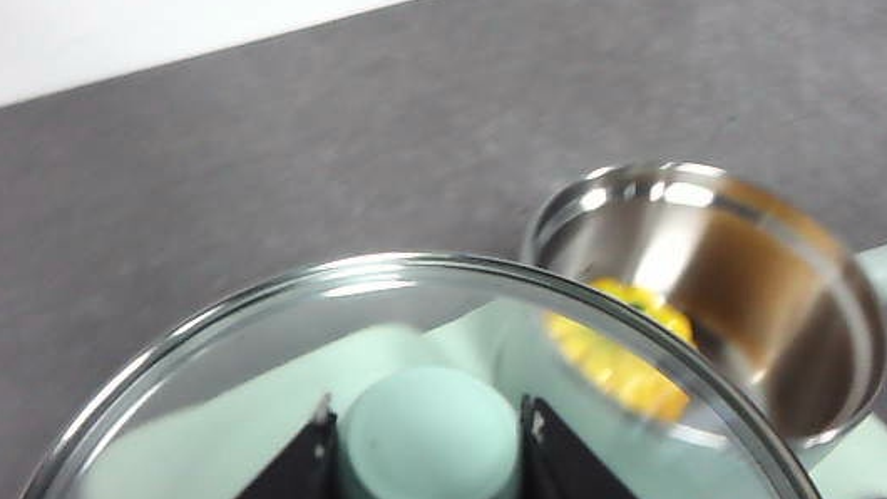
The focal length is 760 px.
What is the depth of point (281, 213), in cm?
54.0
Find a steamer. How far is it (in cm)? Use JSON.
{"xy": [720, 290], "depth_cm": 40.9}
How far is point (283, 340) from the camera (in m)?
0.182
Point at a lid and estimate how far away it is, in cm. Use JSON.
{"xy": [400, 468], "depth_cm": 10.6}
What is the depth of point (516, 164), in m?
0.598
